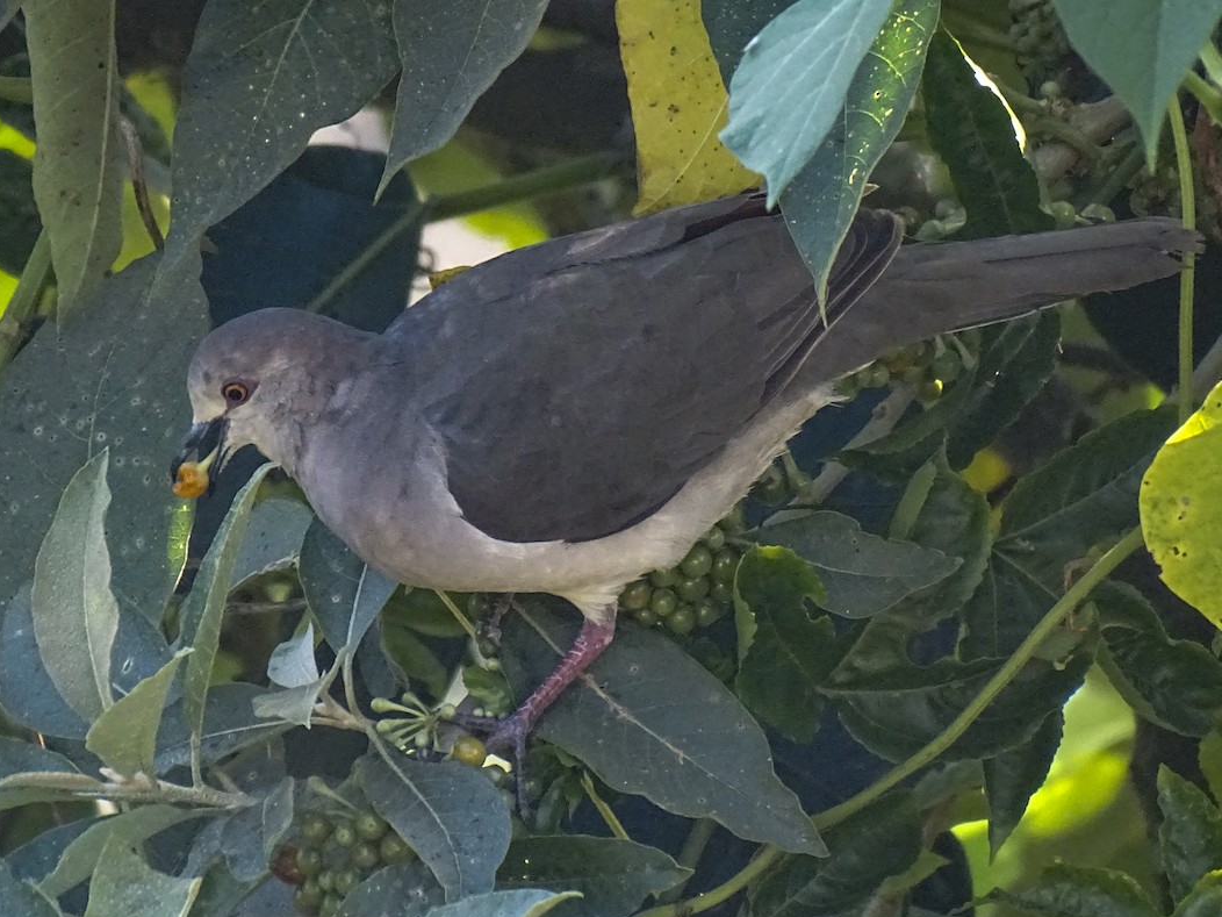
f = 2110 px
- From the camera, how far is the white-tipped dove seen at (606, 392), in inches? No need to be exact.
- Approximately 22 inches.
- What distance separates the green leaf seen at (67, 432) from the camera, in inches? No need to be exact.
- Around 21 inches.
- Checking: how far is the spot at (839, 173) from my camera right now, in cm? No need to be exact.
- Looks like 41 centimetres.
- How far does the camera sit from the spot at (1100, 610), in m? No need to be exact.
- It's about 0.52 metres away.
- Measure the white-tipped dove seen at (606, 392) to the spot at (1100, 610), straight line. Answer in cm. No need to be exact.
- roughly 14 centimetres
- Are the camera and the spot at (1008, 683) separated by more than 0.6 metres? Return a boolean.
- False
